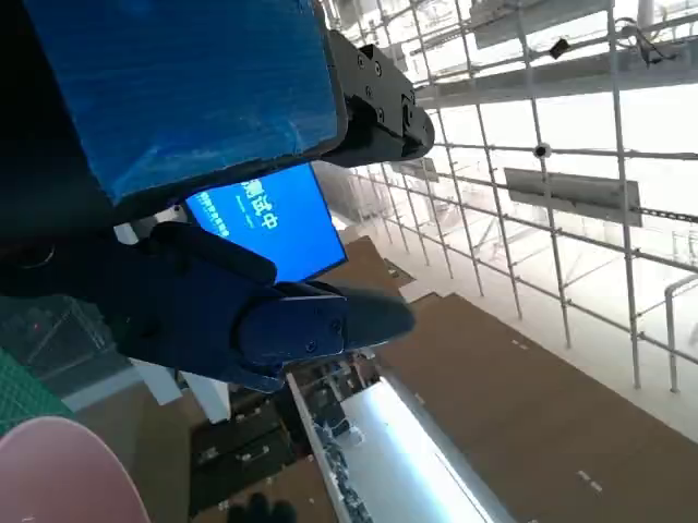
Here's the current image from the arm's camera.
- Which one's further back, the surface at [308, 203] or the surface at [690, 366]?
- The surface at [690, 366]
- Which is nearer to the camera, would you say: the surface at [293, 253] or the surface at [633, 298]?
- The surface at [293, 253]
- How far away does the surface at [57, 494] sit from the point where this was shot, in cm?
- About 28.4 centimeters
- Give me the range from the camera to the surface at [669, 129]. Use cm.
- About 223.1 centimeters
